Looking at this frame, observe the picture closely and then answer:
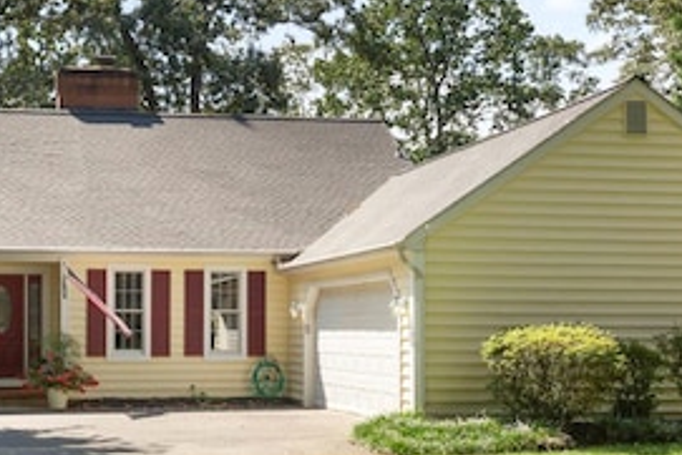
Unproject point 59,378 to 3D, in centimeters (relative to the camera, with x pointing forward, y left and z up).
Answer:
(1627, 459, -247)

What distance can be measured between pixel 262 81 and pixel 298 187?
14.3 meters

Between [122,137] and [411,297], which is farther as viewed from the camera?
[122,137]

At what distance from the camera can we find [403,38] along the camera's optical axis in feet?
118

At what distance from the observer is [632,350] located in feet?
42.0

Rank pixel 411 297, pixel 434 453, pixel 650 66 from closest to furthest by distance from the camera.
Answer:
1. pixel 434 453
2. pixel 411 297
3. pixel 650 66

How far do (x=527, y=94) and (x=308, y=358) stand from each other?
21.7 meters

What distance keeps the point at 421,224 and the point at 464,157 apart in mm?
3789

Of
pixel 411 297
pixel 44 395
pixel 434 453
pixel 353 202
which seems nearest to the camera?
pixel 434 453

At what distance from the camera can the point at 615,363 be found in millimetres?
12218

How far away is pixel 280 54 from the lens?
3570 centimetres

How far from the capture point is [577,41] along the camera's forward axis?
3810 cm

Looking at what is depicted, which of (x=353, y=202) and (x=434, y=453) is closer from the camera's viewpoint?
(x=434, y=453)

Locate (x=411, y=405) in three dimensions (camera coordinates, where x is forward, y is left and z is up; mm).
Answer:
(13153, -846, -2242)

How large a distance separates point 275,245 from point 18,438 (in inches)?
280

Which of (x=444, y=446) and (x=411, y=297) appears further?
(x=411, y=297)

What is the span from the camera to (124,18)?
107 ft

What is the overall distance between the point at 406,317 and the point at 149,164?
28.6ft

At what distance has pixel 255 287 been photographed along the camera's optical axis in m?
18.2

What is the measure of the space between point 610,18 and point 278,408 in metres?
26.1

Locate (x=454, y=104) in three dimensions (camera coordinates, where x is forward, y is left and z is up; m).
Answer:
(36.55, -3.79, 4.26)

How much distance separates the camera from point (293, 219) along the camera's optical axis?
63.0 feet

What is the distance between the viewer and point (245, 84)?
112 ft
